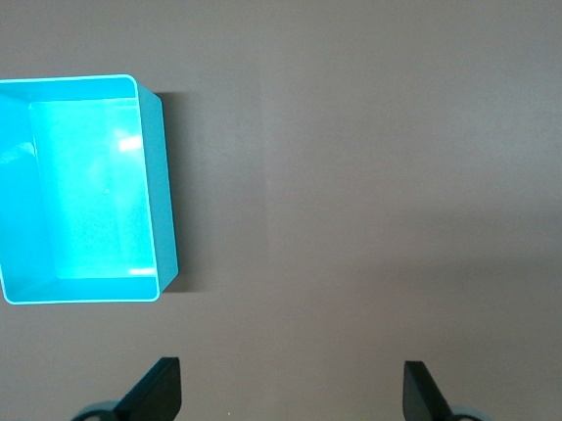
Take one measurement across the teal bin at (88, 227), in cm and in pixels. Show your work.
True size ≈ 32.5 cm
Opposite edges: (84, 77), (89, 302)
Size in pixels = √((89 − 84)² + (302 − 77)²) = 225 px
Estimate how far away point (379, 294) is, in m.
0.66
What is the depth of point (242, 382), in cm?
69.6
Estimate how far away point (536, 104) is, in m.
0.59
